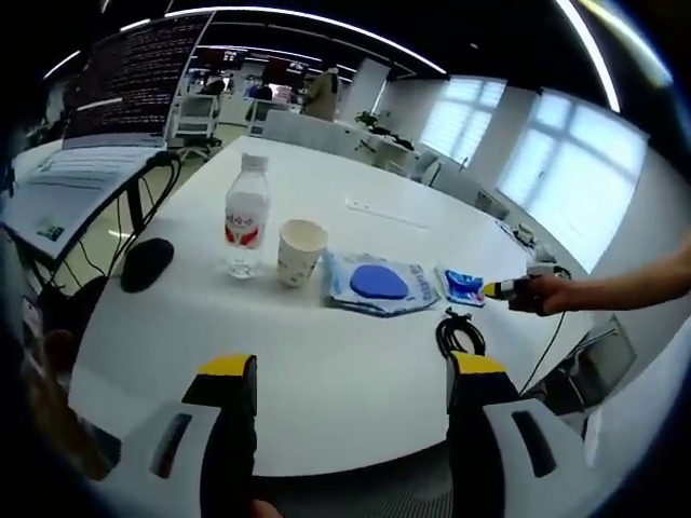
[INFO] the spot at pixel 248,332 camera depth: 0.240 m
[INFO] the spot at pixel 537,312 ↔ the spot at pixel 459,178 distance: 1.665 m
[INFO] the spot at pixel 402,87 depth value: 4.966 m
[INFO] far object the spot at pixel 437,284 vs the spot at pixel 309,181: The spot at pixel 309,181
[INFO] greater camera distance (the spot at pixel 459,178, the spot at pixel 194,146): The spot at pixel 194,146
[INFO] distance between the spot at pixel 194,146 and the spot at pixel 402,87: 5.509 m
